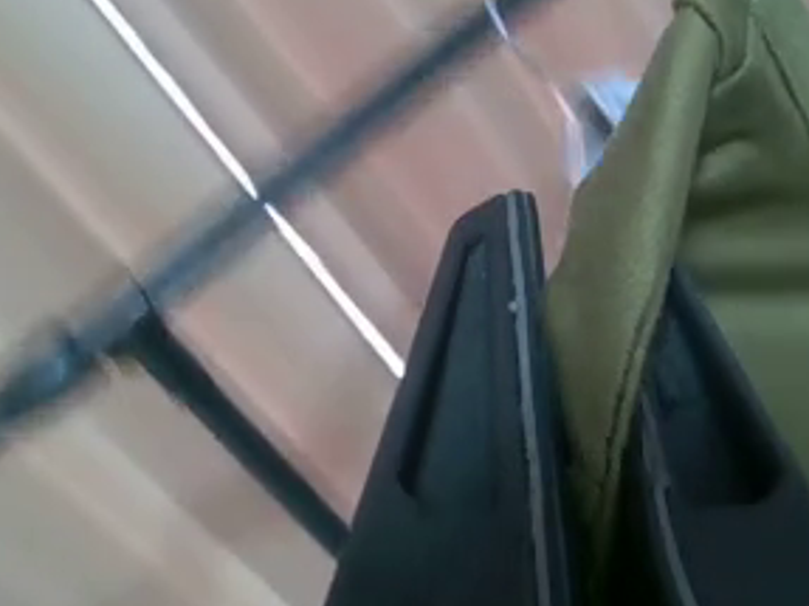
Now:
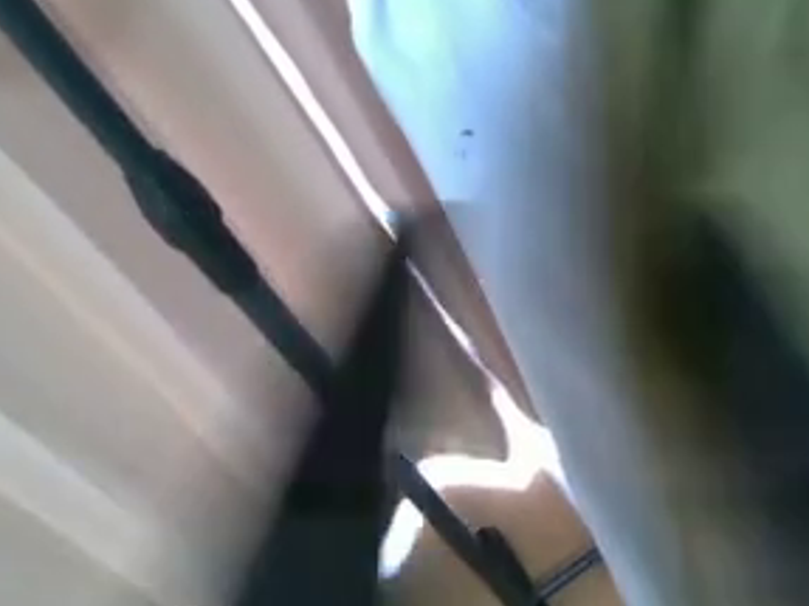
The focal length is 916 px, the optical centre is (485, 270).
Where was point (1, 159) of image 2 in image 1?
[264, 593]
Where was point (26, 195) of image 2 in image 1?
out of view
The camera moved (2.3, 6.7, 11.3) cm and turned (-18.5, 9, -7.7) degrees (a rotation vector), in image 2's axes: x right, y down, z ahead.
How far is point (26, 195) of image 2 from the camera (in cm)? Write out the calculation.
In image 1: out of view, so can't triangulate
Estimated depth ≈ 66.7 cm
